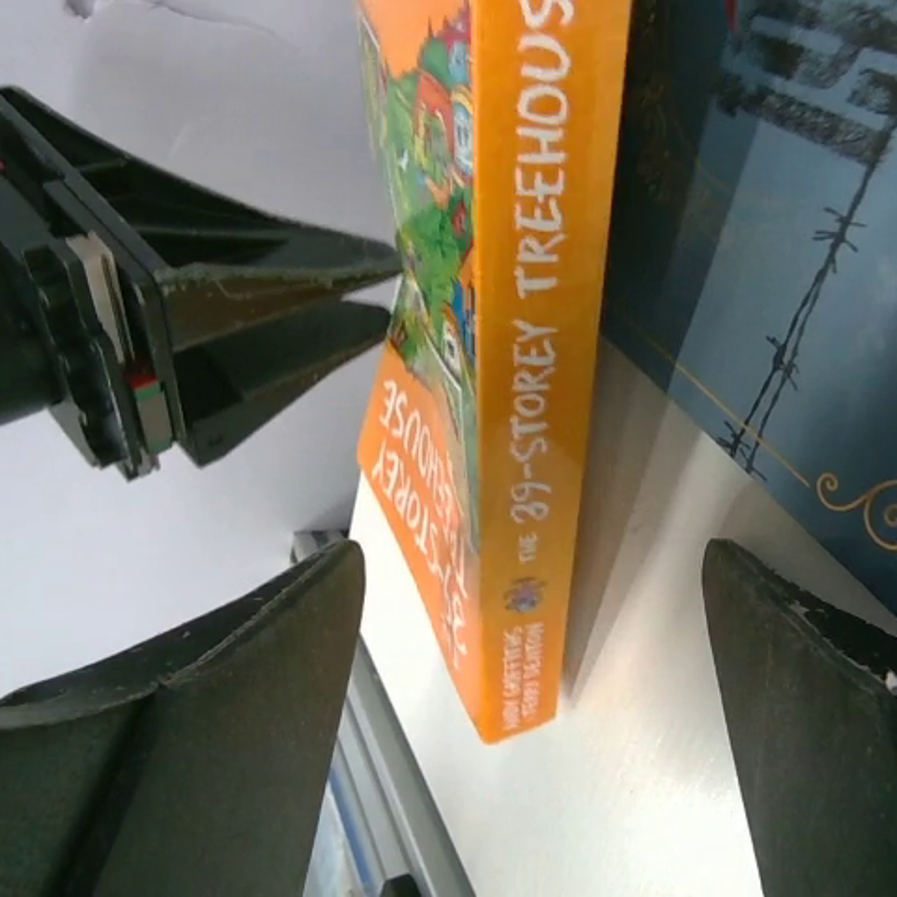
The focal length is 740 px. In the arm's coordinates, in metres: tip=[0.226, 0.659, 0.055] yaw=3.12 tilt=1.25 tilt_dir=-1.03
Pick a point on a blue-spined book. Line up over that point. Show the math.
Blue-spined book: at (881, 234)
Spot straight below the gripper: (553, 553)
Offset right in the picture ≈ 0.070 m
Offset up in the picture ≈ 0.048 m
Picture right, in the arm's axes = (cos(yaw), sin(yaw)) = (cos(3.12), sin(3.12)) = (-1.000, 0.022)
Picture up, in the arm's axes = (-sin(yaw), cos(yaw)) = (-0.022, -1.000)
Move = offset right × picture right + offset up × picture up = 0.070 × (-1.000, 0.022) + 0.048 × (-0.022, -1.000) = (-0.071, -0.046) m
New position = tip + move = (0.226, 0.659) + (-0.071, -0.046) = (0.155, 0.613) m
Distance to move = √((-0.071)² + (-0.046)²) = 0.085 m
Lined up to begin with (within 0.02 m)? 0.085 ≥ 0.02, so no
